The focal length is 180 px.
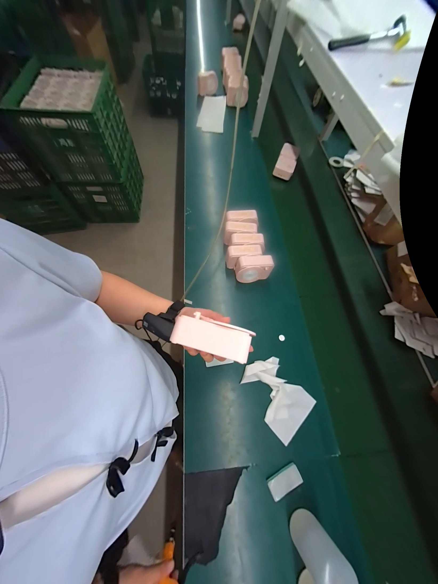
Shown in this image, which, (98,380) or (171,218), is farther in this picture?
(171,218)

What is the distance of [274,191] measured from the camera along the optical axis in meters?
1.01

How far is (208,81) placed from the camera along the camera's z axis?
1.06 m

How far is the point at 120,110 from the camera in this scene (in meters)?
1.33

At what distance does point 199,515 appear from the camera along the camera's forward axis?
17.83 inches

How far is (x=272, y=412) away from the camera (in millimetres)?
549

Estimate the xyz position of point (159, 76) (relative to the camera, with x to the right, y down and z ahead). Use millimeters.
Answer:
(-561, -2023, 1726)

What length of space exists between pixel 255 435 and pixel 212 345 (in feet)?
1.40

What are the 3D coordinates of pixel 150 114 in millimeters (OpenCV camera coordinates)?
(-752, -1956, 2033)

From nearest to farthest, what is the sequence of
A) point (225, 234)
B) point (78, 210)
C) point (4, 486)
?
point (4, 486)
point (225, 234)
point (78, 210)

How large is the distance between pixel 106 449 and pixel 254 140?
4.570 ft

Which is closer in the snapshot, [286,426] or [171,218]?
[286,426]

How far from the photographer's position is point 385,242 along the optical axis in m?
0.79

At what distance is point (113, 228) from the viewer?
1.73 metres

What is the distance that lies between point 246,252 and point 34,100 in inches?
57.29

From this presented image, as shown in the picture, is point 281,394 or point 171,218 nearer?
point 281,394

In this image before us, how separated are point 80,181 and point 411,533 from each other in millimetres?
2212

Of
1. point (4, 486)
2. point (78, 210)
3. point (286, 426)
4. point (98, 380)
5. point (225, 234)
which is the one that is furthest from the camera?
point (78, 210)

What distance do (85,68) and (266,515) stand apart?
85.02 inches

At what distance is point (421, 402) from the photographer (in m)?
0.59

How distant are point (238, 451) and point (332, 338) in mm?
477

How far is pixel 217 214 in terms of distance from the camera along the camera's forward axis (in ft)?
2.77

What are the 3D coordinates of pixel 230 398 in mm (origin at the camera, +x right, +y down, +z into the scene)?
(35, 328, 569)
